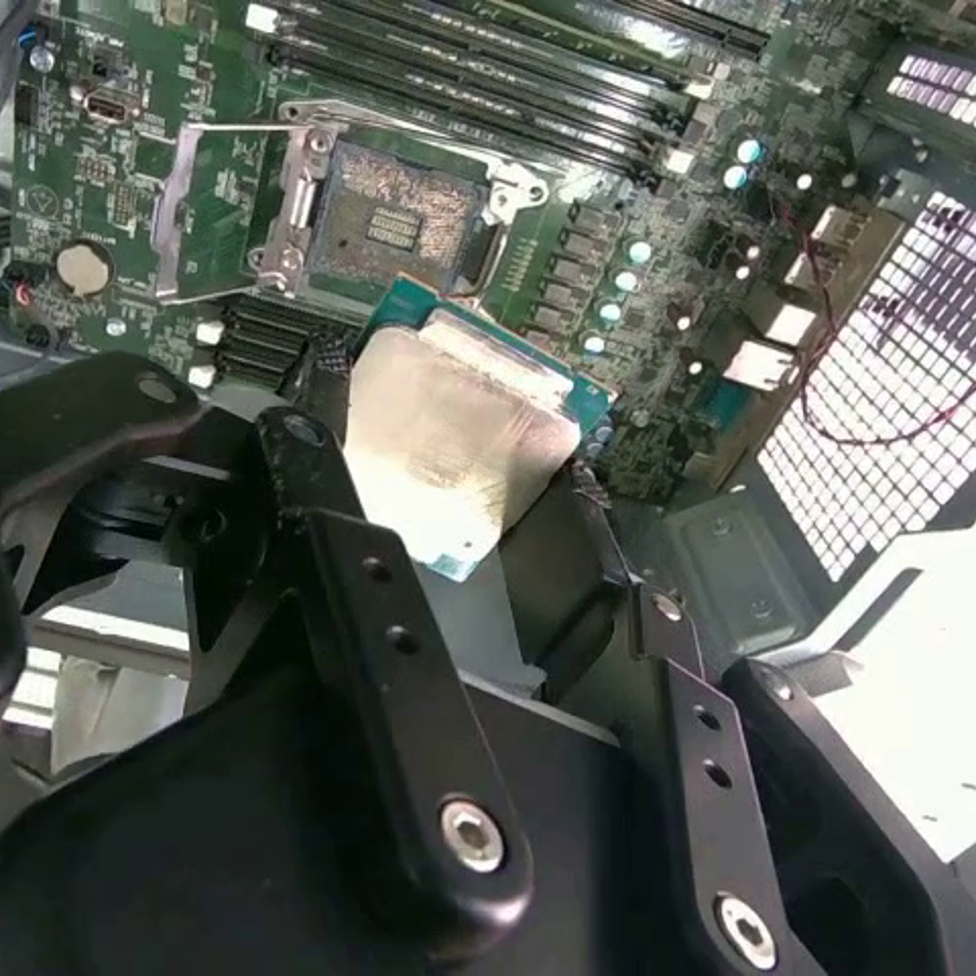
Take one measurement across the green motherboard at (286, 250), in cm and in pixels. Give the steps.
True size ≈ 30.0 cm
Edge pixels: (15, 250), (781, 250)
Size in the image = 781 − 15 = 766 px
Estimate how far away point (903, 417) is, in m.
0.250
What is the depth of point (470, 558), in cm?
16.1
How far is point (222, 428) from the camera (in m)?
0.112
